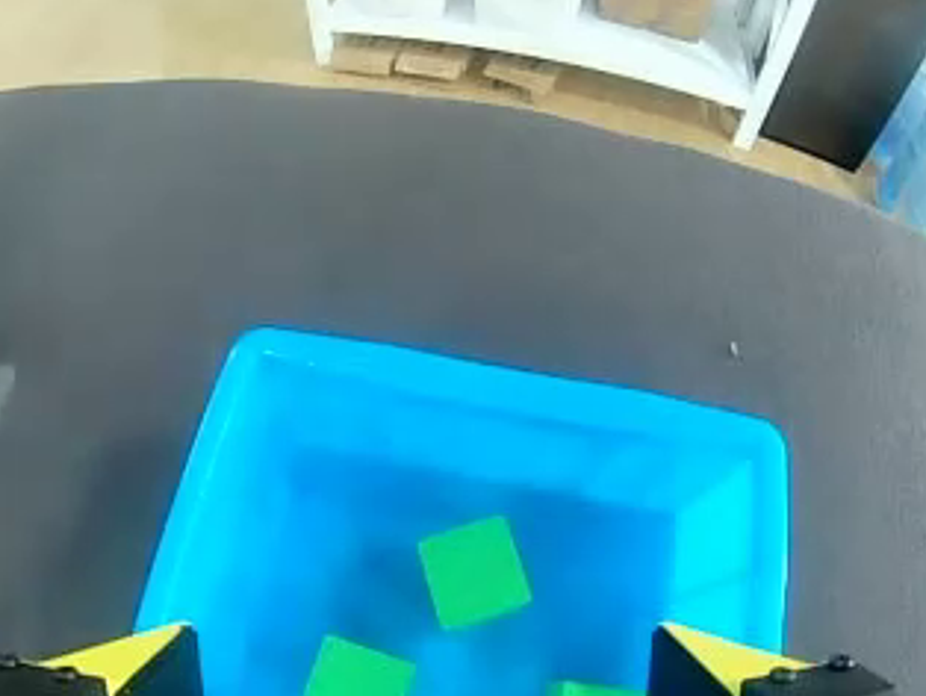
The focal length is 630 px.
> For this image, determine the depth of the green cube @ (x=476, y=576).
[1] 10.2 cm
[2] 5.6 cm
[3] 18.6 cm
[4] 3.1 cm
[3] 18.6 cm
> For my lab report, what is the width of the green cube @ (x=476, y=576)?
2.9 cm
